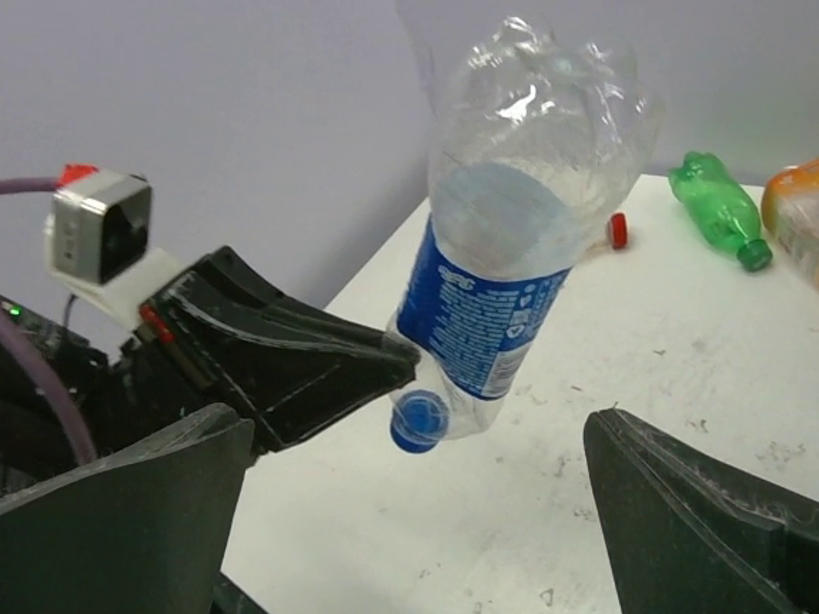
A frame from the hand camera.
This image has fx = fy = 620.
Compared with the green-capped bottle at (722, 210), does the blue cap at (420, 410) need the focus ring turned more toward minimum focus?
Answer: yes
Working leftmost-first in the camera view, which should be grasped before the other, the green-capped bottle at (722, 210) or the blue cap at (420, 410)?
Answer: the blue cap
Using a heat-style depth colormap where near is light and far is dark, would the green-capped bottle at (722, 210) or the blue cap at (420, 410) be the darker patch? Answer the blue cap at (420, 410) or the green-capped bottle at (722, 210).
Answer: the green-capped bottle
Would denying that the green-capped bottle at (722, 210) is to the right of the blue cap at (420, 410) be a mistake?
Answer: yes
